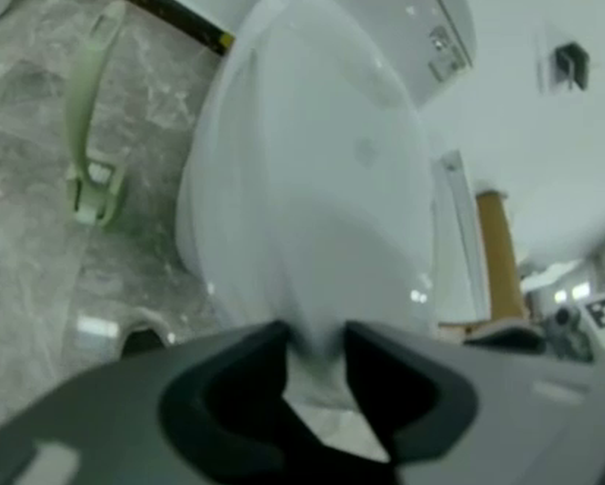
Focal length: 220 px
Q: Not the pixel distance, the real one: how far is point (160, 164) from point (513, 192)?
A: 188.4 centimetres
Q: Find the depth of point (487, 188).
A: 112.0 centimetres
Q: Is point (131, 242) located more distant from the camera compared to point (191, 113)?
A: no
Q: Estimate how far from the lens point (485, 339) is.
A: 16.9 centimetres
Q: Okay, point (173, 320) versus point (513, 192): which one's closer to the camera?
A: point (173, 320)
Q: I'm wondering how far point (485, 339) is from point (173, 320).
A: 52.9 centimetres
